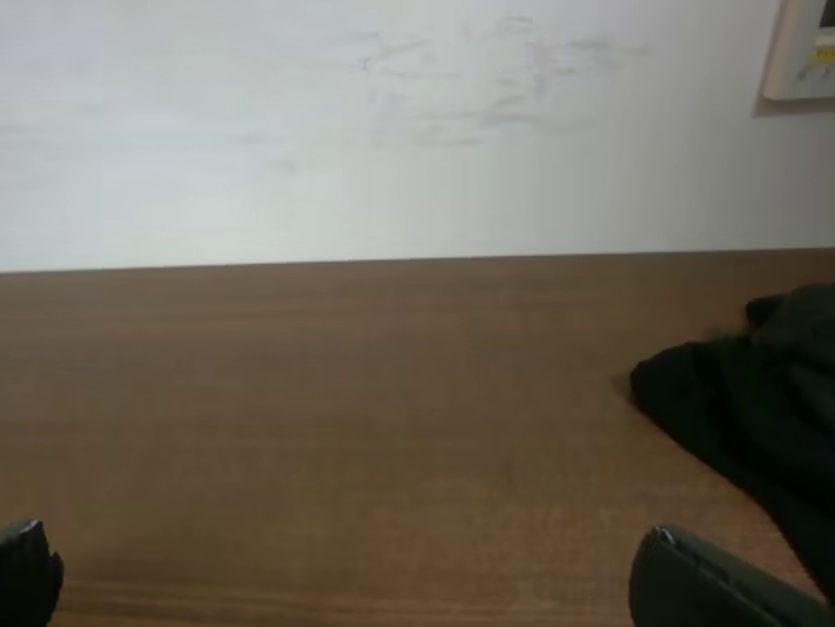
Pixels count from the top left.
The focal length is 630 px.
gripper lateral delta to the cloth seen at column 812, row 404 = 27.1 centimeters right.
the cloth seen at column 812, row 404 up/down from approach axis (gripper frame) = 12.0 centimeters down.
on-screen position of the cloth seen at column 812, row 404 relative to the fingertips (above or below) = Above.
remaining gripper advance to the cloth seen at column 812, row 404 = 23.8 centimeters.
